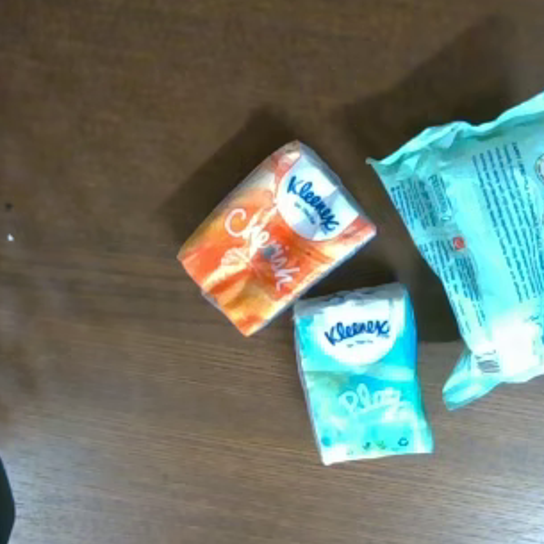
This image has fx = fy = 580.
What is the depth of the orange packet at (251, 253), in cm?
25.7
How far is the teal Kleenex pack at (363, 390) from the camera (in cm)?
26.2
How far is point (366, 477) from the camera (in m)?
0.296
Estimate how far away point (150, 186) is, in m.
0.276
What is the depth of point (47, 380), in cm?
29.9
